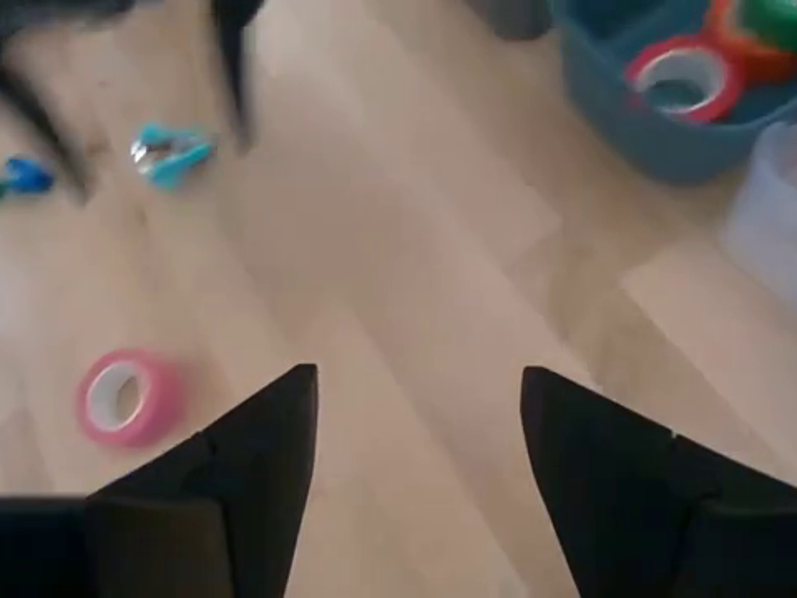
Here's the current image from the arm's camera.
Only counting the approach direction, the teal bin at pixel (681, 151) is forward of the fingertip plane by 19.1cm.
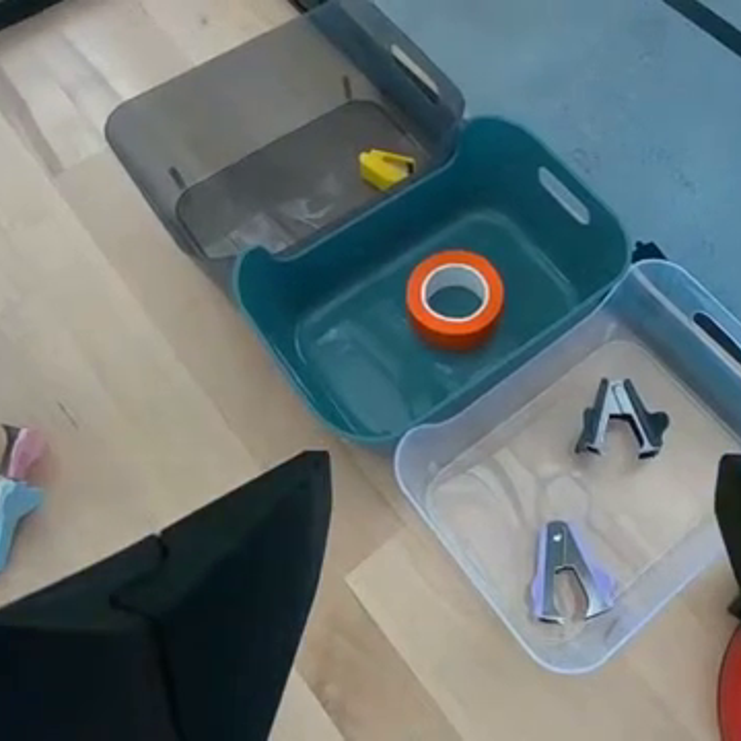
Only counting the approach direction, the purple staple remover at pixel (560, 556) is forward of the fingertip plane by 21.8cm.
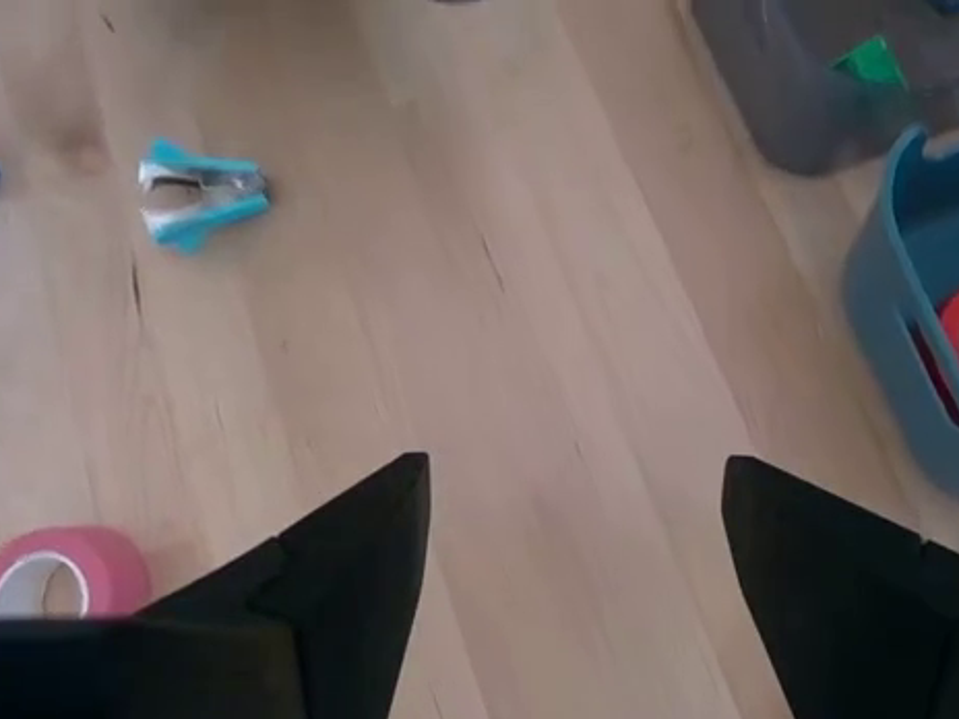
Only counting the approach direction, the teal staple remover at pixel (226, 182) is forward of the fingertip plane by 22.6cm.
